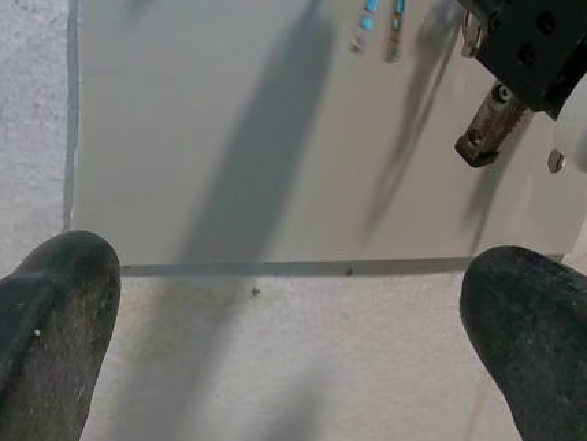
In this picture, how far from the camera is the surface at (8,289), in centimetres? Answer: around 7.2 cm
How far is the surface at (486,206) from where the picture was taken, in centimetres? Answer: around 31.9 cm
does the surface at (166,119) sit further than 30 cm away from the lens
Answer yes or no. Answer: no
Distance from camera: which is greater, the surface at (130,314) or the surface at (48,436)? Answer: the surface at (130,314)
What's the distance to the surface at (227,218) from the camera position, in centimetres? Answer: around 26.2 cm
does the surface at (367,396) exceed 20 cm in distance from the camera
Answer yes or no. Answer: yes
